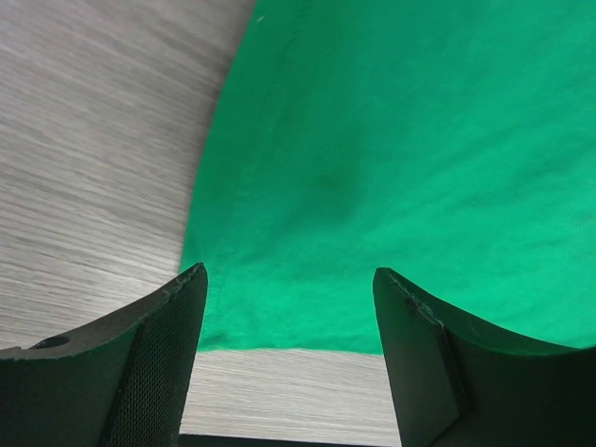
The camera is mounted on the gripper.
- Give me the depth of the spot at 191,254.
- roughly 15.8 cm
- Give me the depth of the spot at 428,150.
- roughly 14.7 cm
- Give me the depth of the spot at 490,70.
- roughly 13.1 cm
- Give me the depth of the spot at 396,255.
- roughly 18.3 cm
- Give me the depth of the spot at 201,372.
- roughly 21.3 cm
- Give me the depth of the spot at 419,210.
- roughly 16.7 cm
